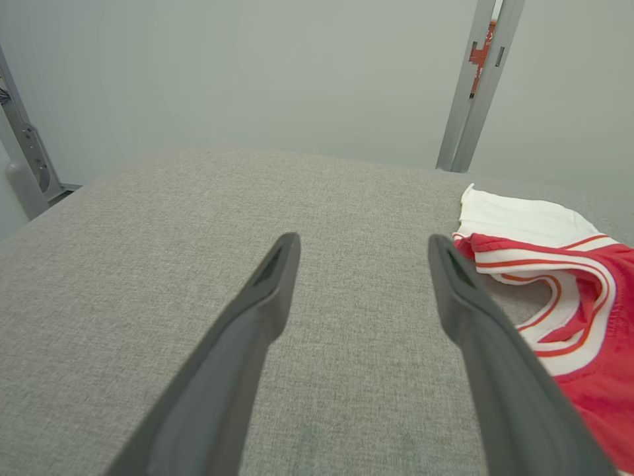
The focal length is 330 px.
dist the surface at (258, 160) to the surface at (17, 428): 31.5 centimeters
camera range to the surface at (258, 160): 40.5 centimeters
the surface at (304, 390) distance to camera: 17.5 centimeters
the surface at (337, 180) or the surface at (17, 428) in front: the surface at (17, 428)
the surface at (333, 151) depth from viewpoint: 71.9 centimeters
